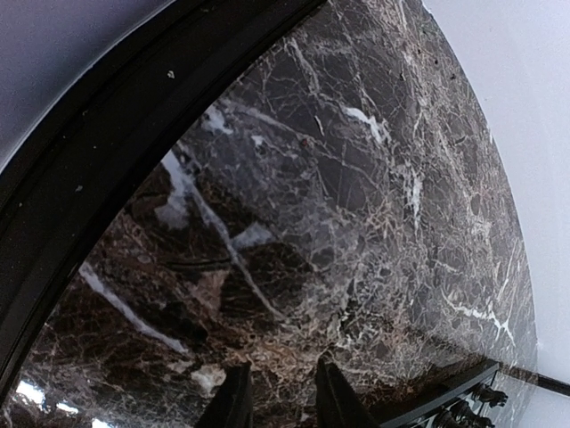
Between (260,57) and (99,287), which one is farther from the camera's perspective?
(260,57)

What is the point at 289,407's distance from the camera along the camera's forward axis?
0.391 ft

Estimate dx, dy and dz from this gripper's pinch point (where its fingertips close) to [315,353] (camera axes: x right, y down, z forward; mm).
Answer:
(14, 6, 31)

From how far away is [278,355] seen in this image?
11.4cm

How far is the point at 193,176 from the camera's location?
0.094 meters

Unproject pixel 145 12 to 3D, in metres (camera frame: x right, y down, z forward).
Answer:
(-0.054, -0.084, 0.099)

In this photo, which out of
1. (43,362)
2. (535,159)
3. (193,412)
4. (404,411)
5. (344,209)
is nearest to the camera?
(43,362)

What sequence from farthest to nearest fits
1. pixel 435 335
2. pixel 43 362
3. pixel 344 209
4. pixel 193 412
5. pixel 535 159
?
pixel 535 159 → pixel 435 335 → pixel 344 209 → pixel 193 412 → pixel 43 362

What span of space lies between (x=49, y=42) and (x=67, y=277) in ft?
0.274

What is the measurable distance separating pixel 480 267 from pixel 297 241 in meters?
0.177

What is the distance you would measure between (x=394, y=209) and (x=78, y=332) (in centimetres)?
14.1

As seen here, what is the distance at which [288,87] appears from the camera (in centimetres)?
10.8

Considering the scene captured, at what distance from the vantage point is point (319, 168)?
0.384 ft

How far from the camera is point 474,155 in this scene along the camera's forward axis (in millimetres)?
183

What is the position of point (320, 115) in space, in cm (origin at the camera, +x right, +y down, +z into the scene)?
(1.7, -3.9, 11.6)

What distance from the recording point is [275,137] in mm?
107

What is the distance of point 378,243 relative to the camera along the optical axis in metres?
0.137

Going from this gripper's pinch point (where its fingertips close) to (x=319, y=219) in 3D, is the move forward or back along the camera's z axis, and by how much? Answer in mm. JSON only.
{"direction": "forward", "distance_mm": 26}

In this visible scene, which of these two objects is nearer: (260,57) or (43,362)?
(43,362)

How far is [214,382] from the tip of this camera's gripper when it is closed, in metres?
0.029

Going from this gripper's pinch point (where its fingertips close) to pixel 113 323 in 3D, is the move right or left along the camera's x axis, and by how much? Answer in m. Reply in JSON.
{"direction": "left", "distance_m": 0.054}

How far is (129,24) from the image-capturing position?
96mm

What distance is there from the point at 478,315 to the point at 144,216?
25.8 cm

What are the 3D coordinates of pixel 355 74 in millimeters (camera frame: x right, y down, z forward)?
(35, -63, 124)

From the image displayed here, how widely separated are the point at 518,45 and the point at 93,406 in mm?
318

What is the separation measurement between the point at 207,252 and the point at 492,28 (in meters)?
0.242

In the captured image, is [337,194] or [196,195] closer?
[196,195]
